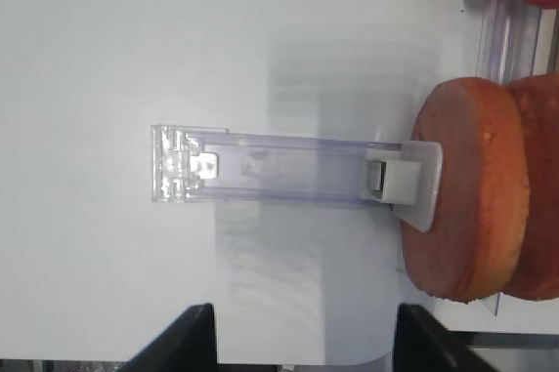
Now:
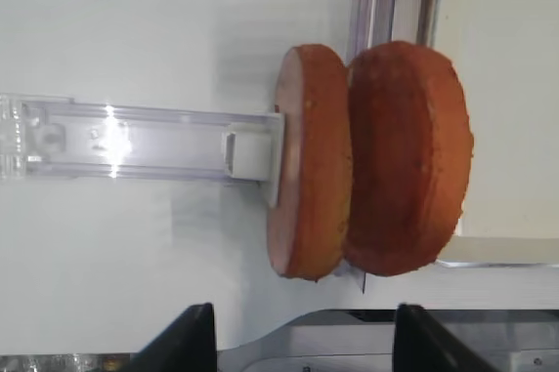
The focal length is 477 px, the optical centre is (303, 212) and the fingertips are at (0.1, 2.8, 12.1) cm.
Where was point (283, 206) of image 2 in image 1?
[444, 231]
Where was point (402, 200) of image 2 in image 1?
out of view
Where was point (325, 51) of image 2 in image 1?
[490, 84]
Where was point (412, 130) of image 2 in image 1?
out of view
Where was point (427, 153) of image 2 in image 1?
out of view
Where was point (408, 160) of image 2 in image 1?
out of view
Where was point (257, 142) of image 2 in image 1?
[405, 169]
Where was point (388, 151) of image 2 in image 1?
[545, 180]
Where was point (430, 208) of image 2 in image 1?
out of view
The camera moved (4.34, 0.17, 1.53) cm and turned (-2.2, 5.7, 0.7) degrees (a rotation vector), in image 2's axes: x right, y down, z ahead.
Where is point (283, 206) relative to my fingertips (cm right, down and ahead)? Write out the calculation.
In image 1: (444, 231)
Lens distortion: small
With the camera's turn undone = (444, 231) rotated by (2.2, -5.7, -0.7) degrees = (394, 211)
Shift in x = 394 - 283 = 111 px
Pixels from centre = 394 - 303 = 91 px
Depth = (focal length * move right - pixels from centre * move ahead) / shift = (477 * 4.34 - 91 * 1.53) / 111 = (2070.18 - 139.23) / 111 = 1930.95 / 111 = 17.4 cm
Right of the camera = (x - centre x) * depth / focal length = (283 - 303) * 17.4 / 477 = -0.7 cm
Down from the camera = (y - centre y) * depth / focal length = (206 - 212) * 17.4 / 477 = -0.2 cm
Offset = (right, down, depth) - fingertips = (-0.7, -0.2, 17.4) - (0.1, 2.8, 12.1) = (-0.8, -3.0, 5.3) cm
Between the fingers? no
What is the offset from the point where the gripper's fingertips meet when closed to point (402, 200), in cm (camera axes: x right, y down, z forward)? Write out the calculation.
In image 1: out of view, so can't triangulate
Depth by eye ≈ 17.4 cm
Right of the camera = (x - centre x) * depth / focal length = (402 - 303) * 17.4 / 477 = 3.6 cm
Down from the camera = (y - centre y) * depth / focal length = (200 - 212) * 17.4 / 477 = -0.4 cm
Offset = (right, down, depth) - fingertips = (3.6, -0.4, 17.4) - (0.1, 2.8, 12.1) = (3.5, -3.2, 5.3) cm
Between the fingers? no
